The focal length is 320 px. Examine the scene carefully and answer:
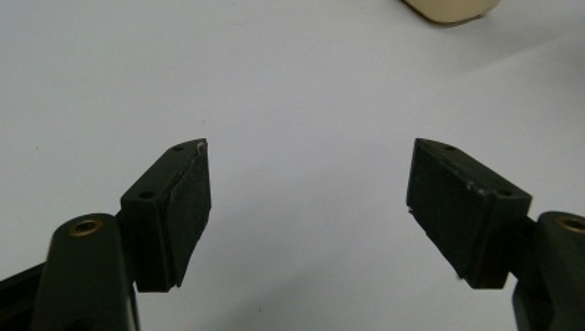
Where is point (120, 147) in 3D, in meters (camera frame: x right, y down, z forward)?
(-0.096, -0.010, 0.176)

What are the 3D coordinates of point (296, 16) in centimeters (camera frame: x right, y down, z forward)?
(0.4, -12.8, 27.2)

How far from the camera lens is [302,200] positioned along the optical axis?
17.1 cm

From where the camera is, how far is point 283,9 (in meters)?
0.276

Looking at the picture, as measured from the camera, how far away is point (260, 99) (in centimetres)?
21.0

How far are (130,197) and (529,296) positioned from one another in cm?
8.7

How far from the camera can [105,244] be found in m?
0.064

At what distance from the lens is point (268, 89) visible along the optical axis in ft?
0.712

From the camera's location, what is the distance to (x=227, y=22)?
0.256 m

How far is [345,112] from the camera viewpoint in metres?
0.212

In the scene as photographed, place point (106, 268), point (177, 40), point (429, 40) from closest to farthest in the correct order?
point (106, 268)
point (177, 40)
point (429, 40)

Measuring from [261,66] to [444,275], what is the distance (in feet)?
0.571

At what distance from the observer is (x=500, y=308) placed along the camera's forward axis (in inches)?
5.90

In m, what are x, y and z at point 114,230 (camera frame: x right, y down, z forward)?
(-0.038, 0.014, 0.068)

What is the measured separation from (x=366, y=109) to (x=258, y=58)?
0.088m

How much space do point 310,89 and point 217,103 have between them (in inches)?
2.53

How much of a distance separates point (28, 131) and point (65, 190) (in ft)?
0.161

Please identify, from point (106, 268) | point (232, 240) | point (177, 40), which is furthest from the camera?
point (177, 40)

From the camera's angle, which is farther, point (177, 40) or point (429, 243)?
point (177, 40)

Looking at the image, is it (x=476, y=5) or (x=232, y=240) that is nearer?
(x=232, y=240)

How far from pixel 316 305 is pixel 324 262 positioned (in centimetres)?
2.0

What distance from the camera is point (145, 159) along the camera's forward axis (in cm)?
17.4

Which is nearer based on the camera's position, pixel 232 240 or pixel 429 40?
pixel 232 240
